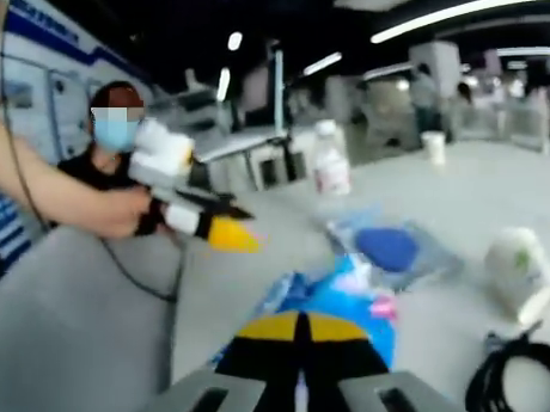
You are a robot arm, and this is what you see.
Q1. Would taping a card over the right half of the image leave the cup mostly uncovered?
A1. no

Q2. If you push the cup toward the centre of the photo, on which side of it are you, left or right?
A2. right

